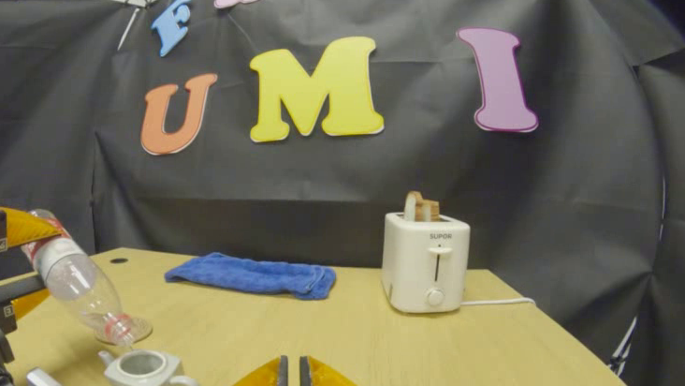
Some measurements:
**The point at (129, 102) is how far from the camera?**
91.6 centimeters

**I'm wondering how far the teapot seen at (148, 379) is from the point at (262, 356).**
17.6 centimeters

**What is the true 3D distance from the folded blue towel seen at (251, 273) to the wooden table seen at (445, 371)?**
46.7 centimeters

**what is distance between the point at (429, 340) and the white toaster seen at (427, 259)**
14.0 centimeters

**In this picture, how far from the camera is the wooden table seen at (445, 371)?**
27.2 centimeters

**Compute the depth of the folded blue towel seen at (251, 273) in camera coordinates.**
60.4 centimeters

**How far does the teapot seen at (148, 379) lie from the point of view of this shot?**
15.1 centimeters

